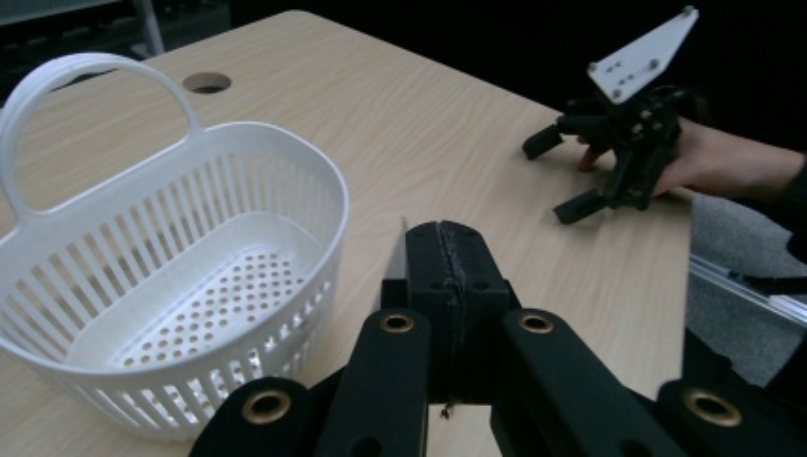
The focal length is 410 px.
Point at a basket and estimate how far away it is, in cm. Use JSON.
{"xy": [170, 275], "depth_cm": 25.6}
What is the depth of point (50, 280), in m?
0.194
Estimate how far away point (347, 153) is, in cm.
40.8
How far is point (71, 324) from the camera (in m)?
0.209
